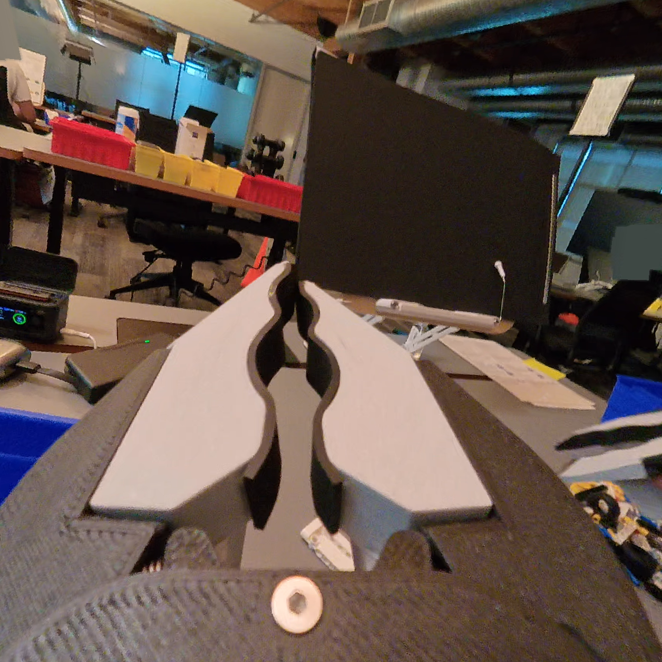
The estimated depth of the point at (641,381) from the camera is 29 inches.
Measured from the camera, the point at (386,166) is 22 inches away.
When the point at (442,640) and the point at (295,207) are compared by distance to the camera, the closer is the point at (442,640).
The z-distance from the camera to the point at (100,169) is 56 inches.
In camera coordinates, the point at (636,520) has a depth of 20 inches.
